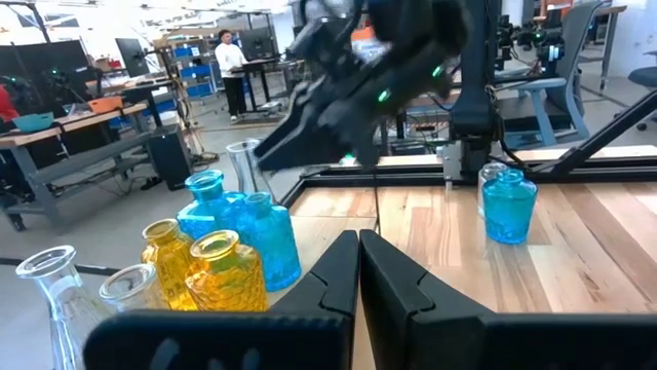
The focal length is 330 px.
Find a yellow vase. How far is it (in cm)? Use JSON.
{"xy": [224, 281], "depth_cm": 30.2}
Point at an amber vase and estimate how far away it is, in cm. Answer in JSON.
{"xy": [165, 253], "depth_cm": 32.2}
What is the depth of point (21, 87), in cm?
311.8
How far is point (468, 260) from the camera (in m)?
0.454
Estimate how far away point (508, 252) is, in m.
0.457
